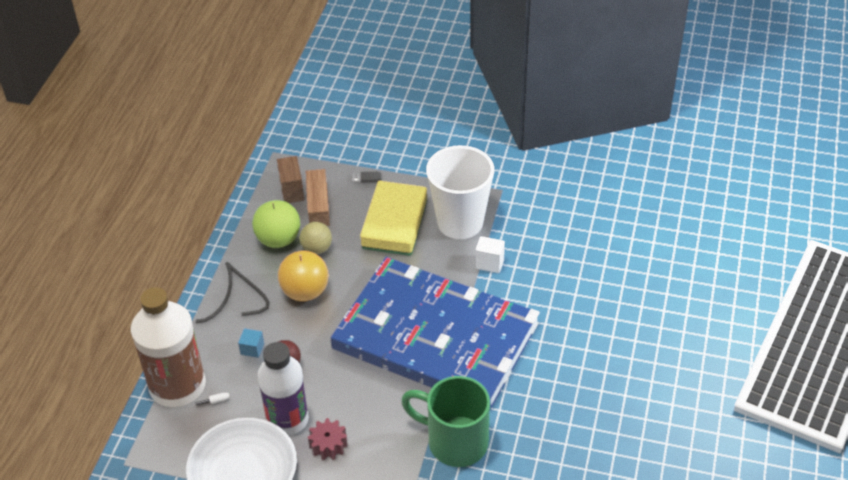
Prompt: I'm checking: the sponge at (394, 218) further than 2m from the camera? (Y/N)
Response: N

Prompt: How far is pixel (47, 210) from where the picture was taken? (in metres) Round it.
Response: 2.9m

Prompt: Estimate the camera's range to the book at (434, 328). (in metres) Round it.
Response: 1.6m

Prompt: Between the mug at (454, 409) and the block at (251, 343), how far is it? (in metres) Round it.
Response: 0.3m

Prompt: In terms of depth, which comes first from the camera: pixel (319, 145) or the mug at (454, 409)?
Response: the mug at (454, 409)

